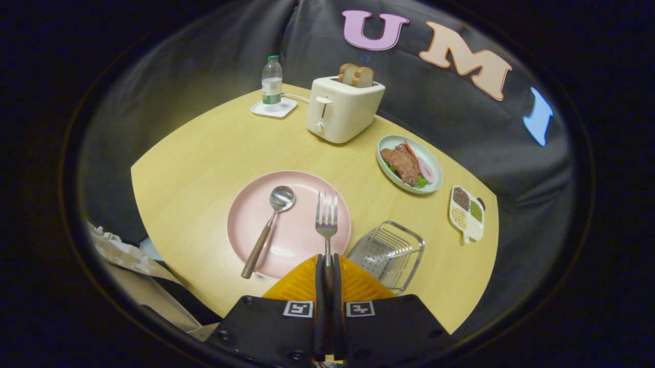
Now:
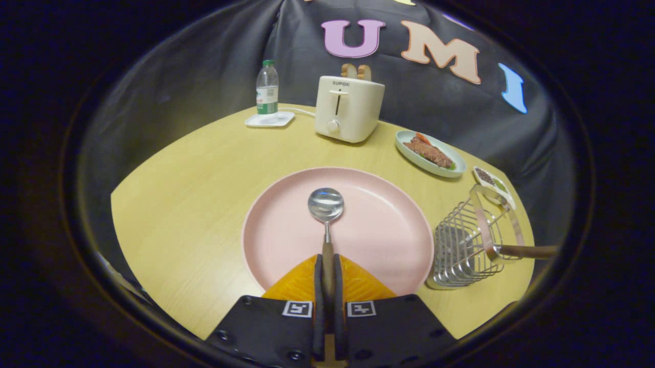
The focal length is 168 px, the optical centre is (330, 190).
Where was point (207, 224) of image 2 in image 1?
[208, 203]
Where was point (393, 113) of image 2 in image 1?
[400, 110]
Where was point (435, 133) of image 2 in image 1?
[437, 137]
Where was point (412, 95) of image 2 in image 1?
[421, 96]
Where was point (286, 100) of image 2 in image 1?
[298, 82]
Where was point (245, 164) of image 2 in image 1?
[241, 155]
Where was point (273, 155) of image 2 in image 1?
[264, 149]
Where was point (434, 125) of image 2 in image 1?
[439, 129]
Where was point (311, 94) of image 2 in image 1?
hidden
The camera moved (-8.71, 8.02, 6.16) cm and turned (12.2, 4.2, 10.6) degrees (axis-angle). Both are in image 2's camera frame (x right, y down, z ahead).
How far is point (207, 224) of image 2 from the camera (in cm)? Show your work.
Same point in image 1: (208, 203)
Lens distortion: too large to triangulate
Depth by eye ≈ 18.4 cm
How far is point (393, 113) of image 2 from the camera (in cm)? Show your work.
Same point in image 1: (400, 110)
Lens distortion: too large to triangulate
Depth by eye ≈ 57.0 cm
